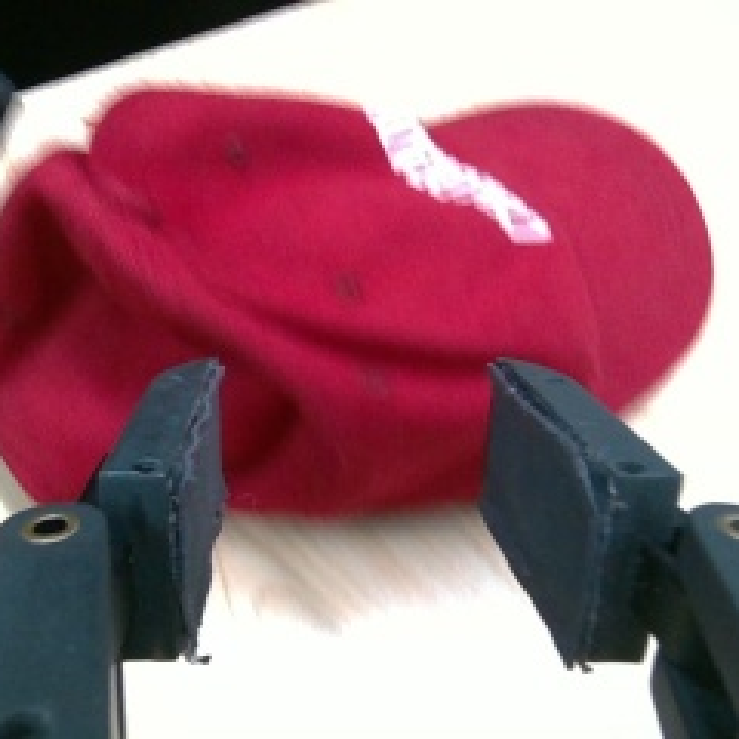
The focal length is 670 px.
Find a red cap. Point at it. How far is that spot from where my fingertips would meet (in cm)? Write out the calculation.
Where the fingertips would meet: at (350, 408), depth ≈ 11.2 cm
Red cap: at (327, 244), depth ≈ 18.4 cm
Ahead = object depth - fingertip depth = 18.4 - 11.2 = 7.2 cm
Right of the fingertips ≈ 0.0 cm
Down from the fingertips ≈ -4.1 cm
Total distance = √(ahead² + right² + down²) = √(7.2² + 0.0² + (-4.1)²) = 8.3 cm
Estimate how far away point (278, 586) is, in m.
0.183
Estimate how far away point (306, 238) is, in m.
0.185
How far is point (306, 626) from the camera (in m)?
0.176
